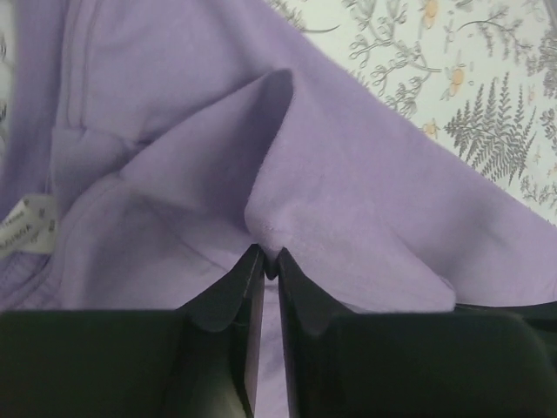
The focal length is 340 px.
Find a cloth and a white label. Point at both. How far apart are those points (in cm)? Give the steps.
Cloth: at (186, 135), depth ≈ 14.2 cm
White label: at (28, 230), depth ≈ 13.5 cm
Offset in the image plane ≈ 7.3 cm
Depth offset = 14.2 - 13.5 = 0.7 cm
Total distance = √(offset in the image plane² + depth offset²) = √(7.3² + 0.7²) = 7.3 cm
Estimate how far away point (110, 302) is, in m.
0.149
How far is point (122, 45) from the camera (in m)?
0.132
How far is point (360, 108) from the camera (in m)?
0.203
